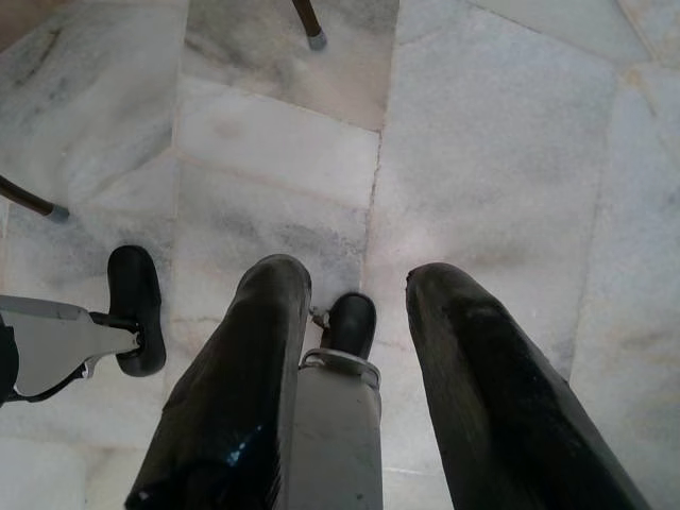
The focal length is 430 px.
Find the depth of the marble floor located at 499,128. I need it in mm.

Maybe 623 mm.

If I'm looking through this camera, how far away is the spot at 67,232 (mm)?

About 652 mm from the camera.

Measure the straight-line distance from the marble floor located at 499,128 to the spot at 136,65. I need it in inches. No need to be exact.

About 21 in.

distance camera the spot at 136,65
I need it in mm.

639 mm or so.

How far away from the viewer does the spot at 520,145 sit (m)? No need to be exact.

Maybe 0.62 m.

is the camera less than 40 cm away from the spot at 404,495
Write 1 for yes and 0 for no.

0

